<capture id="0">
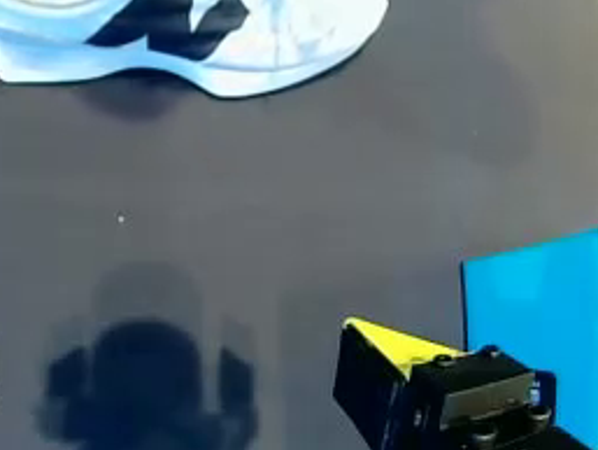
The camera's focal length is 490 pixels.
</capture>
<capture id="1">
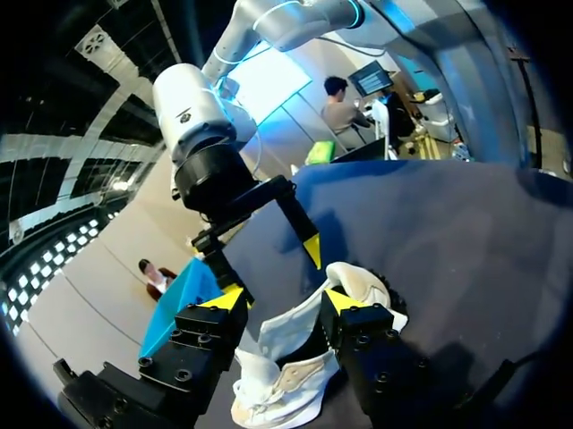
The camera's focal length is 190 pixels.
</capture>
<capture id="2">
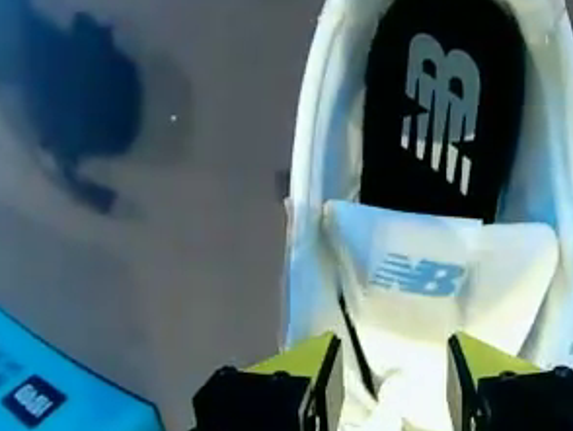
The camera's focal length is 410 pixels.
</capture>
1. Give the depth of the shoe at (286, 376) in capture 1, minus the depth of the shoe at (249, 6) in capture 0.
-15.2 cm
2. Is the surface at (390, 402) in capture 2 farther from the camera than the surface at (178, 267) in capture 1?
no
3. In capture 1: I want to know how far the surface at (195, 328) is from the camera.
7.0 cm
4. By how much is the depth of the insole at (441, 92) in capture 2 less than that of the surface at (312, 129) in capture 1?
180.8 cm
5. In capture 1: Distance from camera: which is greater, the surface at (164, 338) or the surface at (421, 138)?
the surface at (421, 138)
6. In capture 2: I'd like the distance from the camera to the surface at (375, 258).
12.1 cm
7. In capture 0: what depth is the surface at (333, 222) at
34.0 cm
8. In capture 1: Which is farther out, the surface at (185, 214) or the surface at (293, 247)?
the surface at (185, 214)
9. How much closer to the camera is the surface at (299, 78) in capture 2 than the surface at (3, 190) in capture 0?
7.5 cm
